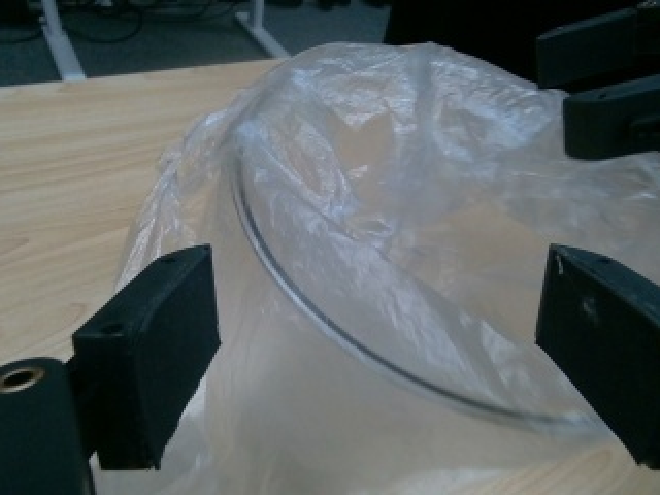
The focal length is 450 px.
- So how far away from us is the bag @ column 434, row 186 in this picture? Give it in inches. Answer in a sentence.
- Measured from the camera, the bag @ column 434, row 186 is 7.6 in away.
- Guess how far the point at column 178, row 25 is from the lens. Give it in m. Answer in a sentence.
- The point at column 178, row 25 has a depth from the camera of 1.822 m.
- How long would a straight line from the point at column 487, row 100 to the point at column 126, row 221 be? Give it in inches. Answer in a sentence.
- The distance from the point at column 487, row 100 to the point at column 126, row 221 is 9.5 in.
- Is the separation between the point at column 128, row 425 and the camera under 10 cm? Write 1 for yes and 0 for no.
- 1
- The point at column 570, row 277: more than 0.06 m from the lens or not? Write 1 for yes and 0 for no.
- 1
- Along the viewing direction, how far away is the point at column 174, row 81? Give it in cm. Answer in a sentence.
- Measured from the camera, the point at column 174, row 81 is 42.7 cm away.
